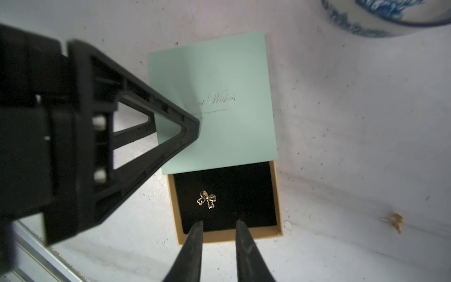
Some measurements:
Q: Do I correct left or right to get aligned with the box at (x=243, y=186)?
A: right
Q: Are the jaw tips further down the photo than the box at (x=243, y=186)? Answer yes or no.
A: Yes
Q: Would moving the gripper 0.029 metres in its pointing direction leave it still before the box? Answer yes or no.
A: Yes
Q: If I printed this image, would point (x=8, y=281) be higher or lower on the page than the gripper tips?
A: Lower
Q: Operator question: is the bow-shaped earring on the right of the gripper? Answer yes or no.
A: No
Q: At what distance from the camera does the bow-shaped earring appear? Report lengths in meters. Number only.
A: 0.155
